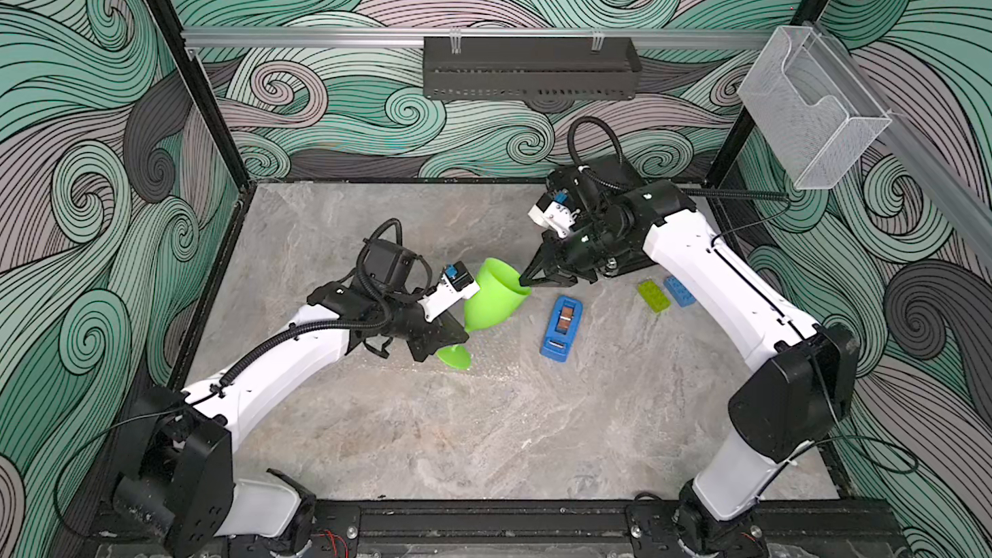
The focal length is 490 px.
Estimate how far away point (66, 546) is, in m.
0.711
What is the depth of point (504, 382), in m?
0.906
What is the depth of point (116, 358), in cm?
82.0
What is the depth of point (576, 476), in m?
0.805
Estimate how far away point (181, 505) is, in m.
0.409
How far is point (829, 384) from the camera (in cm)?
46.0
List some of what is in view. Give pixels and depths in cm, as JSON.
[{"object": "blue tape dispenser", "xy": [563, 324], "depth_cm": 93.6}, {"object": "black base rail", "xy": [318, 524], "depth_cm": 75.0}]
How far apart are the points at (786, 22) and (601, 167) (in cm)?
63.1
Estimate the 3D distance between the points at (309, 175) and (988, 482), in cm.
131.9
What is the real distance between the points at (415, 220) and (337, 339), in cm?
61.4
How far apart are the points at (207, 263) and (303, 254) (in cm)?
22.7
